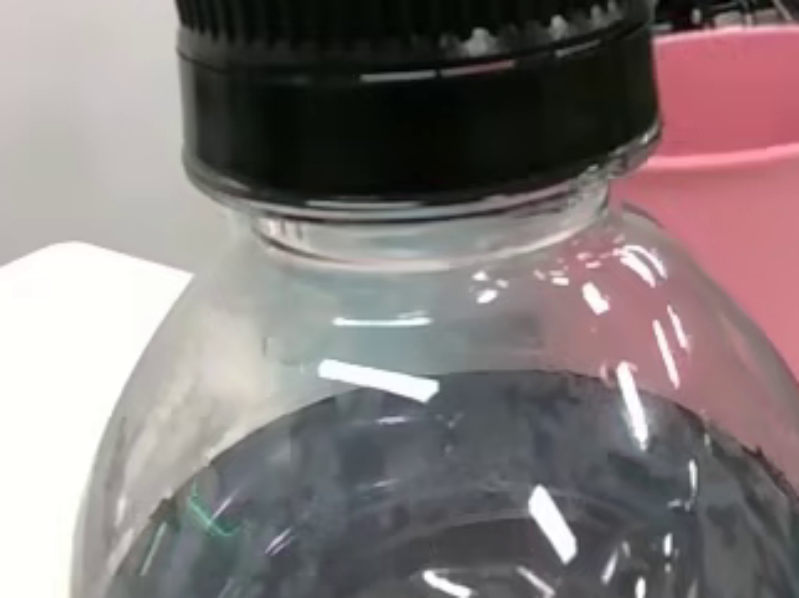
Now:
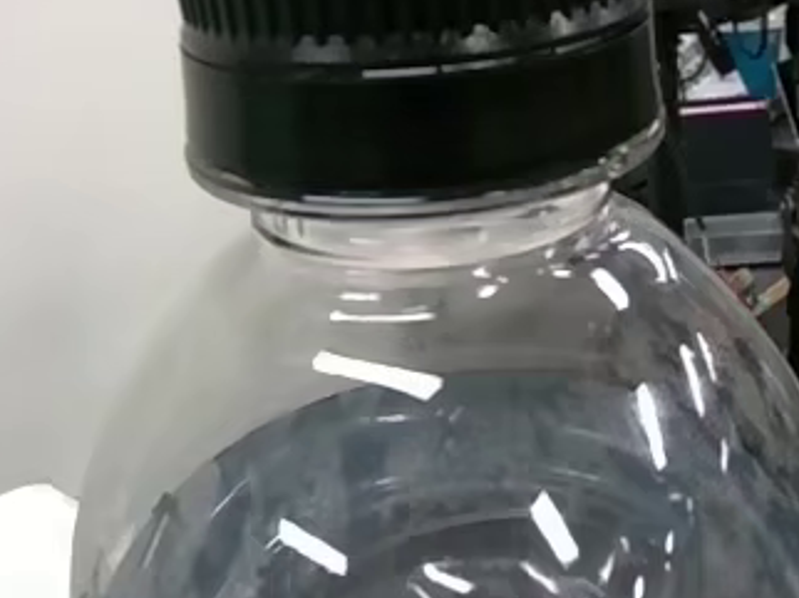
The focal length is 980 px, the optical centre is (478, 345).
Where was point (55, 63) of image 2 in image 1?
out of view
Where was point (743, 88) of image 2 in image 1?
out of view
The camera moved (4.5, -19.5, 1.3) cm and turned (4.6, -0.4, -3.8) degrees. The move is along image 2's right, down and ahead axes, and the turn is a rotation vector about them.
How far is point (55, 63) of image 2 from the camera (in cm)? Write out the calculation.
Same point in image 1: out of view, so can't triangulate
Depth ≈ 143.5 cm
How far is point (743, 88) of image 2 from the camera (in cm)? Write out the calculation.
Same point in image 1: out of view, so can't triangulate
Depth ≈ 240.5 cm
